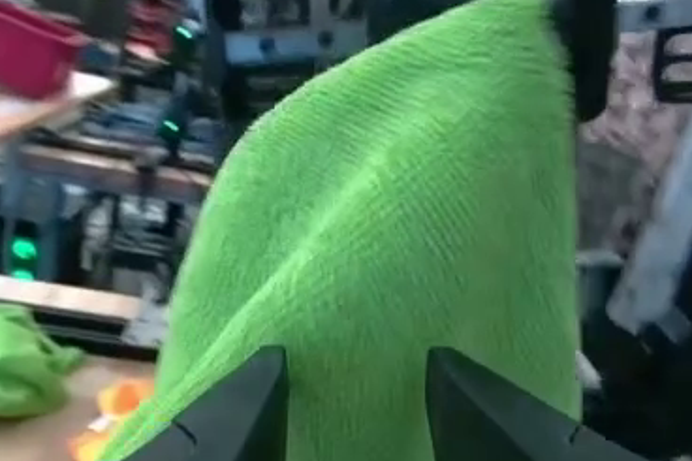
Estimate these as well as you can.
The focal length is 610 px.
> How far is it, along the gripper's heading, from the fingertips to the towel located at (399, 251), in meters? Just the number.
0.009
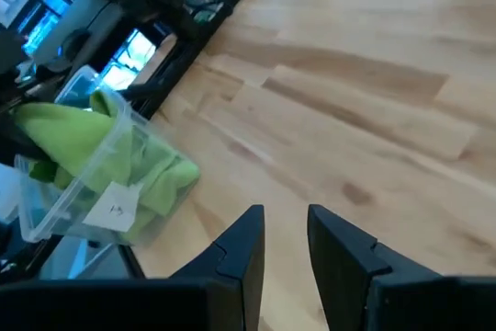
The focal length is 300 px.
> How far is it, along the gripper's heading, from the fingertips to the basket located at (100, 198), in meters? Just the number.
0.214
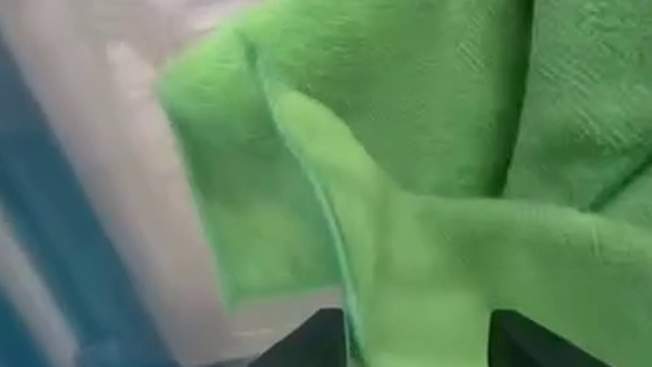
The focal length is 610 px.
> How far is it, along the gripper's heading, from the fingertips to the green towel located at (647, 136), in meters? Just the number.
0.048
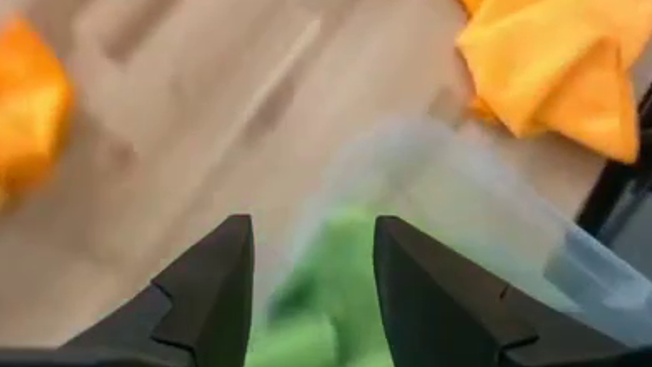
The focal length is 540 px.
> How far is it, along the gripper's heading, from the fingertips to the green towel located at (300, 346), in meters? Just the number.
0.168
